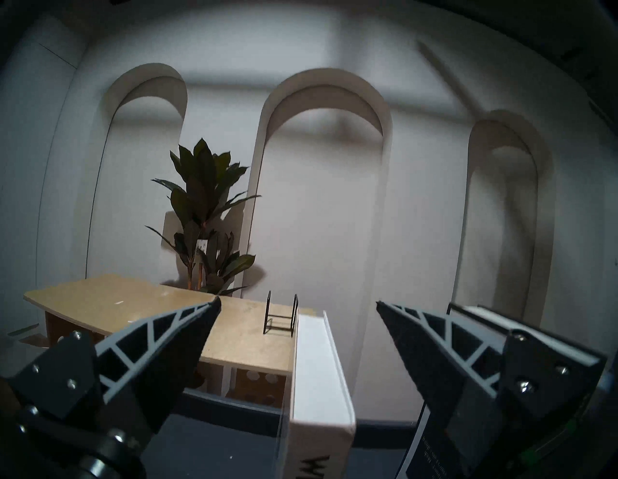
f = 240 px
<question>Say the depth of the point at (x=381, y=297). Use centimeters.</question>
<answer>137.9 centimeters</answer>
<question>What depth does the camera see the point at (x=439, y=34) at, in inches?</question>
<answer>53.8 inches</answer>
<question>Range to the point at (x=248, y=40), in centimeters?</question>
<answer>137.5 centimeters</answer>
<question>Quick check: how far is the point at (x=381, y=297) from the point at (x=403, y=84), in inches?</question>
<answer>53.2 inches</answer>
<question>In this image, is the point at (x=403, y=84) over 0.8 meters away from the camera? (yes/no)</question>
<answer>Yes</answer>
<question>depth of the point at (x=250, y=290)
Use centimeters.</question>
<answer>157.6 centimeters</answer>
